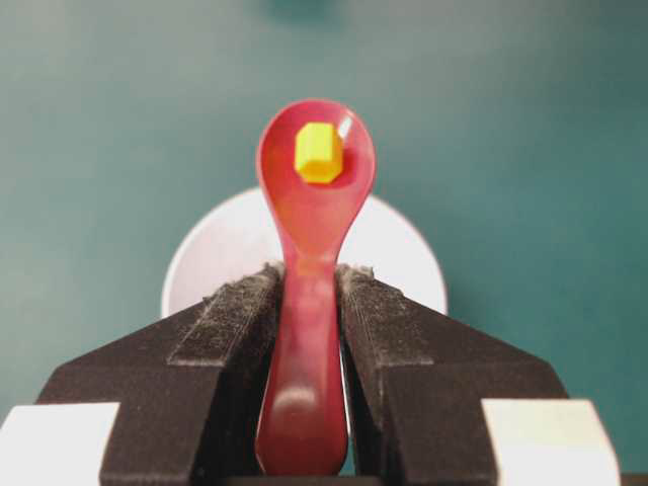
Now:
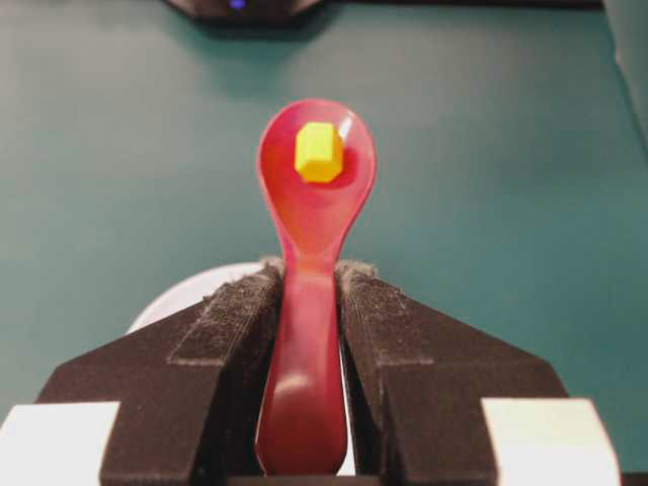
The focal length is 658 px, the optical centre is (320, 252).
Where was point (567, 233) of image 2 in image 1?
[623, 168]
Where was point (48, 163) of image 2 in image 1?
[102, 82]
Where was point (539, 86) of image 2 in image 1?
[603, 15]
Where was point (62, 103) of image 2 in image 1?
[116, 23]
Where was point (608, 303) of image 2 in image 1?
out of view
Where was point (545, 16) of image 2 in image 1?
out of view
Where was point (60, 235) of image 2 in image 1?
[115, 153]
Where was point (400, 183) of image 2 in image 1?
[453, 112]
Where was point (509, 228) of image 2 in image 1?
[563, 160]
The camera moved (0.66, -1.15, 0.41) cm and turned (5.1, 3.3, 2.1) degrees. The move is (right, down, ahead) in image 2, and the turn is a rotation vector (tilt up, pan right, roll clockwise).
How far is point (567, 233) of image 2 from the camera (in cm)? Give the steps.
Match in image 1: (623, 168)
Lens distortion: small
With the camera's turn undone = (623, 168) rotated by (-5.1, -3.3, -2.1) degrees = (574, 218)
Parallax in y = 218 - 233 = -15 px
Pixels from centre = 218 - 252 = -34 px
Depth = (focal length * move down - pixels from centre * move ahead) / parallax = (658 * (-1.15) - (-34) * 0.41) / (-15) = (-756.7 - (-13.94)) / (-15) = -742.76 / (-15) = 49.5 cm
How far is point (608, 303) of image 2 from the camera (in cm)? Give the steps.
Match in image 1: out of view, so can't triangulate
Depth: about 46.5 cm
